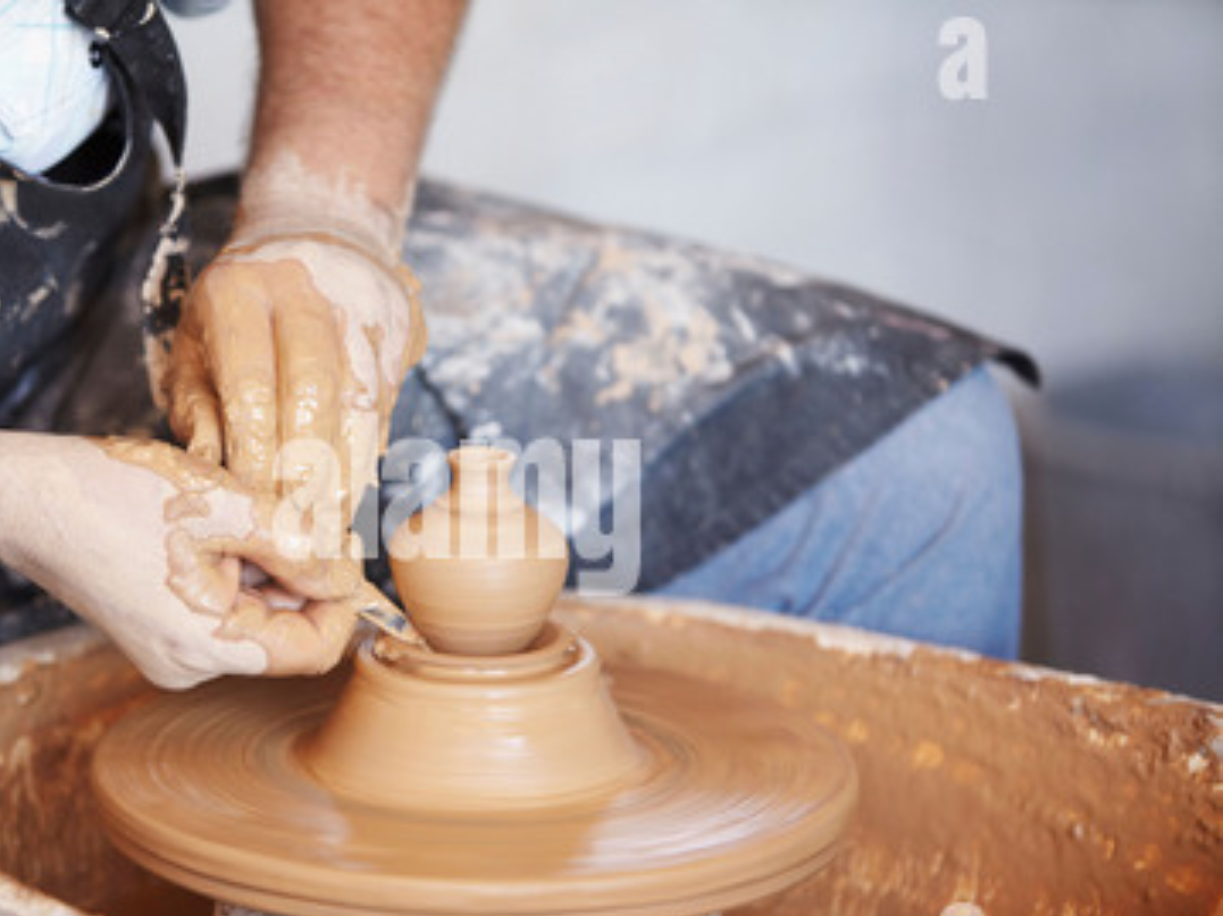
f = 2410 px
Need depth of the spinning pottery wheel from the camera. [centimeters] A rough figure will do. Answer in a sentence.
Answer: I'd say 98 centimeters.
